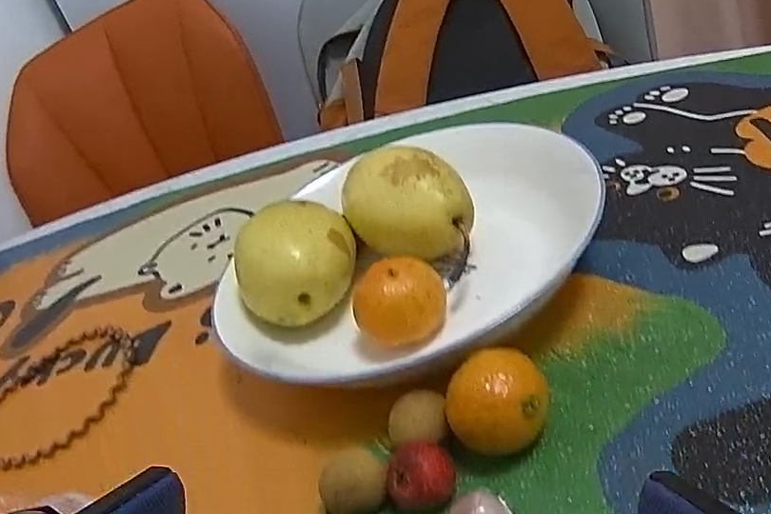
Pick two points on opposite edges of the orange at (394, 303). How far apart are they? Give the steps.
Real size ≈ 4.3 cm
Endpoints: (351, 307), (446, 299)
Size in pixels = √((446 − 351)² + (307 − 299)²) = 95 px
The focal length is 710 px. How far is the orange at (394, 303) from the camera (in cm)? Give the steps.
Distance = focal length × real size ÷ size in pixels = 710 × 4.3 ÷ 95 = 32.1 cm
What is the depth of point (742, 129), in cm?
38.5
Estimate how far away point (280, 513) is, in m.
0.29
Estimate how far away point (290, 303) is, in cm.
34.3
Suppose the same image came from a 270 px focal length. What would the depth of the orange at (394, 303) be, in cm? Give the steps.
Distance = focal length × real size ÷ size in pixels = 270 × 4.3 ÷ 95 = 12.2 cm
